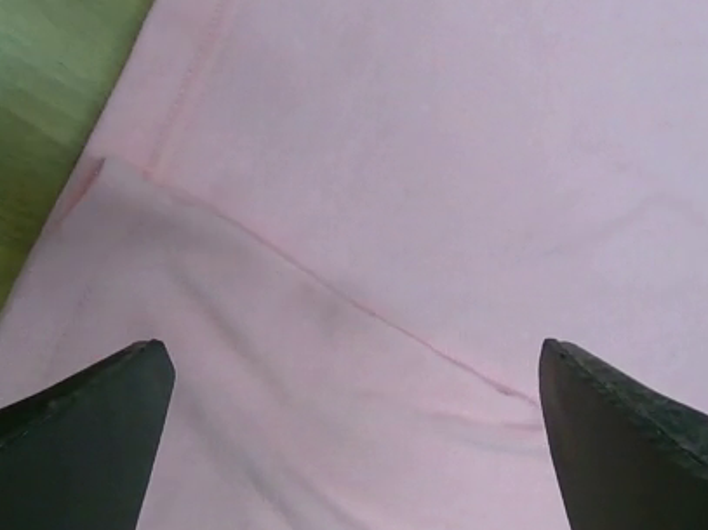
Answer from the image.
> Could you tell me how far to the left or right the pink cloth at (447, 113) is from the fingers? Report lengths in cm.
right by 3.0
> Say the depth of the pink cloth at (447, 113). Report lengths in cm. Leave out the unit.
24.3
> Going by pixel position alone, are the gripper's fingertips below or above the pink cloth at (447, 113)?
below
